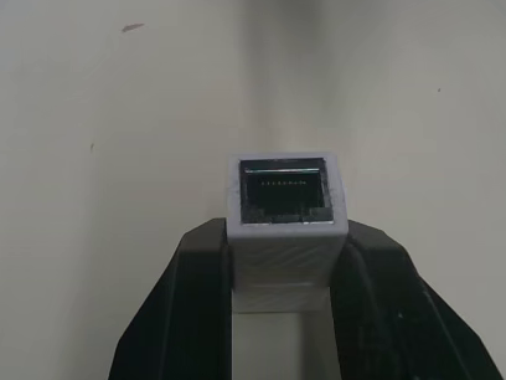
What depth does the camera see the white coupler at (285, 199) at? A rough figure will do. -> 0.08 m from the camera.
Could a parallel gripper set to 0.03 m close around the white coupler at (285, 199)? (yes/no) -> Yes
